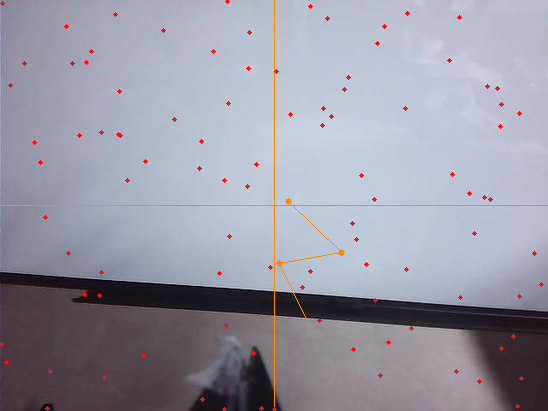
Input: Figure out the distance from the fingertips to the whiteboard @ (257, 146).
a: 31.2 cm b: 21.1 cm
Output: a: 31.2 cm
